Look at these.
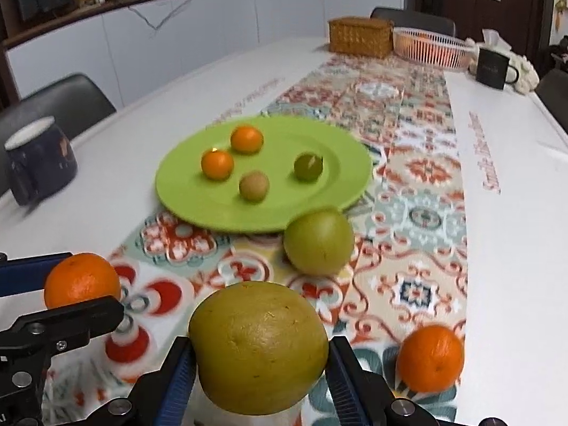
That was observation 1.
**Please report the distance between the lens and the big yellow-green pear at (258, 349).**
3.8 inches

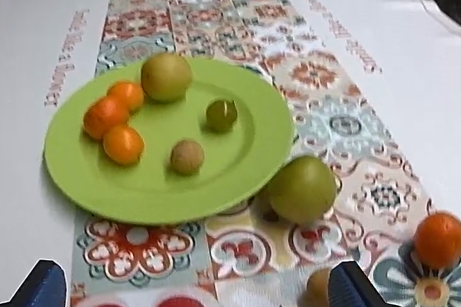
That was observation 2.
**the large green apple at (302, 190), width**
1.8 inches

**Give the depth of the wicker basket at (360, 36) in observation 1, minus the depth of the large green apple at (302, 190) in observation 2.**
17.7 inches

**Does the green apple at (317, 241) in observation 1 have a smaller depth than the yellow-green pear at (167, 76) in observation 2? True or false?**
true

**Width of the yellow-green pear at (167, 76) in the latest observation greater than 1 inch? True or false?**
true

